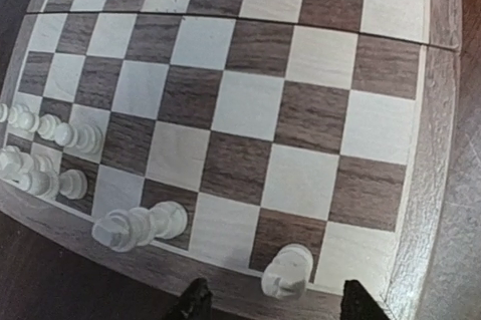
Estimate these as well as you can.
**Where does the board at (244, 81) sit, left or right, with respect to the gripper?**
left

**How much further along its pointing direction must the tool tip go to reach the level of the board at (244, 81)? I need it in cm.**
9.0

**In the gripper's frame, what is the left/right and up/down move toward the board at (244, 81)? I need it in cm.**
left 1.6 / up 3.8

